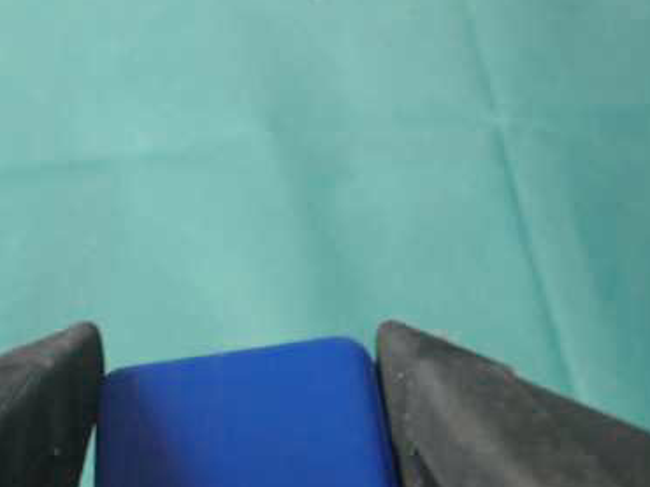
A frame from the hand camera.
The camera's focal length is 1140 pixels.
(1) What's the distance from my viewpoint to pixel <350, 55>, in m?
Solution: 0.474 metres.
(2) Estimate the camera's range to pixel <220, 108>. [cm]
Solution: 45.9 centimetres.
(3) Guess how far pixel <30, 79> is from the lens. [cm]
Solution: 45.6 centimetres.
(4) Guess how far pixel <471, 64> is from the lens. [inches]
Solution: 18.8 inches.
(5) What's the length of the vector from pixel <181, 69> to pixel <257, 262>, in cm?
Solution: 9.0 centimetres.
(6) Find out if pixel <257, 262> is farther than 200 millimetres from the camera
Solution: Yes.
